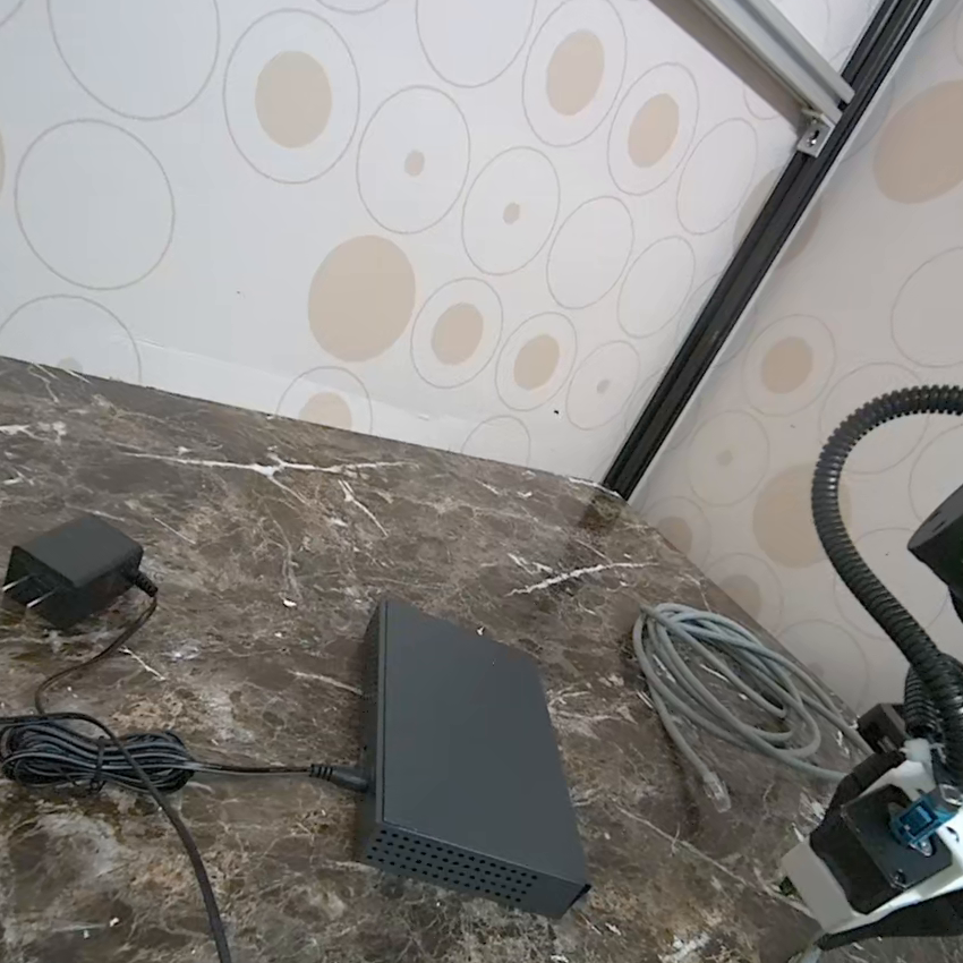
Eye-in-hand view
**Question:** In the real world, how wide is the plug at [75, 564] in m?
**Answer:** 0.04 meters

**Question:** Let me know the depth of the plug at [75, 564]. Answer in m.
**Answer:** 0.34 meters

